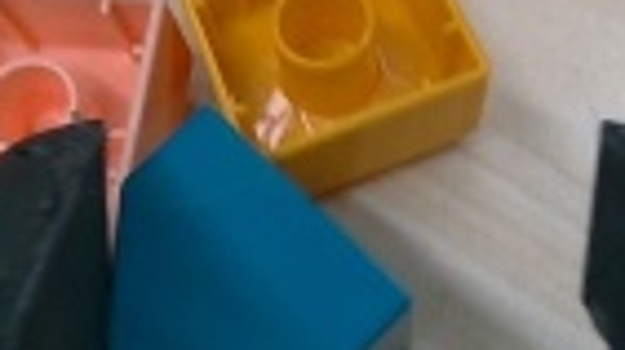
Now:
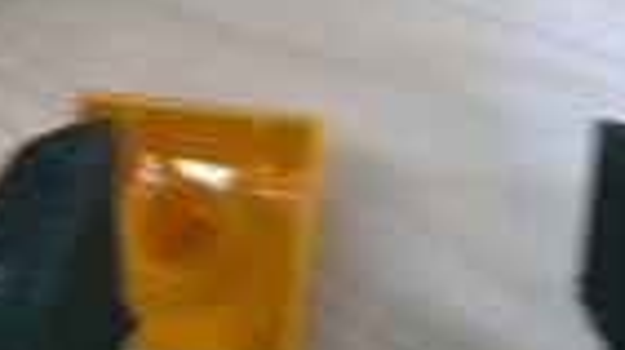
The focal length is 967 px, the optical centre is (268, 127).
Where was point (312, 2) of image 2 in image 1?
out of view
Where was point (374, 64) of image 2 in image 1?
out of view
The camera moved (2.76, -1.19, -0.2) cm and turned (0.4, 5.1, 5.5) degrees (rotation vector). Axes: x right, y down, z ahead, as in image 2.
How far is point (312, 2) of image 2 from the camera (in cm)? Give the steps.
Match in image 1: out of view, so can't triangulate
Depth ≈ 15.2 cm
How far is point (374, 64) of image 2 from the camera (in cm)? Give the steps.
Match in image 1: out of view, so can't triangulate
Depth ≈ 14.7 cm
